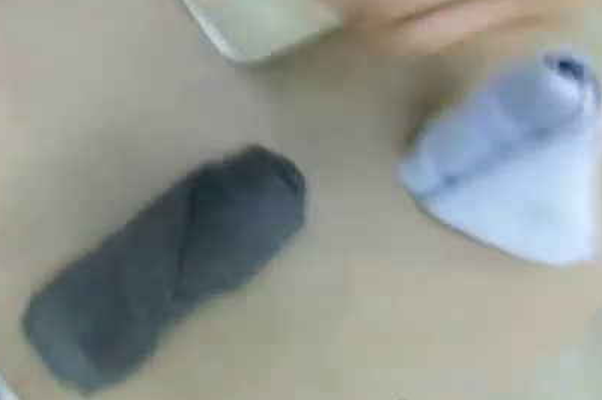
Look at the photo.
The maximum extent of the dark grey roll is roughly 20.5 cm.
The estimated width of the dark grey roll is 6.9 cm.
